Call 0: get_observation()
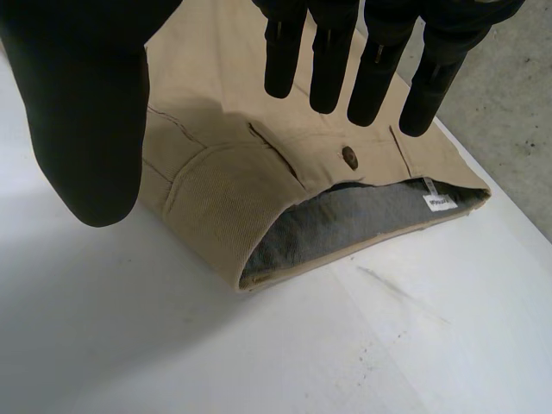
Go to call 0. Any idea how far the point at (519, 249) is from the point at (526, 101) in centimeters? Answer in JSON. {"answer_cm": 28.0}
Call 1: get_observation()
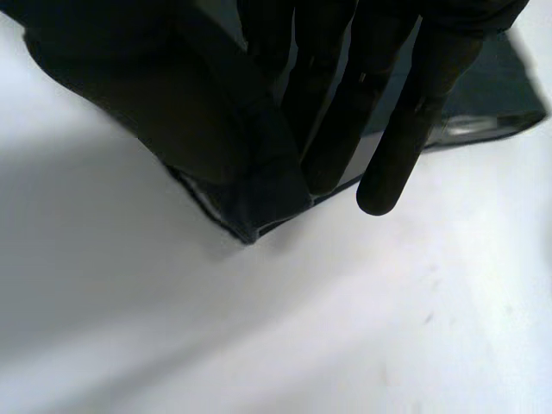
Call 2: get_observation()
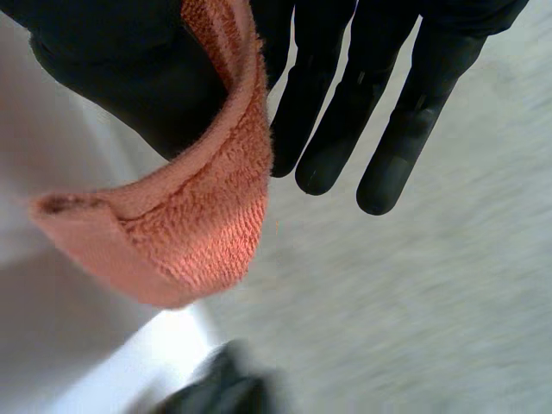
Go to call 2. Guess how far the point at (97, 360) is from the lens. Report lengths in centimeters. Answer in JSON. {"answer_cm": 29.7}
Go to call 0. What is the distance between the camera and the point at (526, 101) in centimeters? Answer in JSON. {"answer_cm": 54.8}
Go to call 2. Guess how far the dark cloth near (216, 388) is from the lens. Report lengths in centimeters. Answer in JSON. {"answer_cm": 22.2}
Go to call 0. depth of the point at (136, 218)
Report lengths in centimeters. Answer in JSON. {"answer_cm": 14.1}
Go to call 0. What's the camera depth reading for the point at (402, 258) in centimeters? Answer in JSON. {"answer_cm": 23.9}
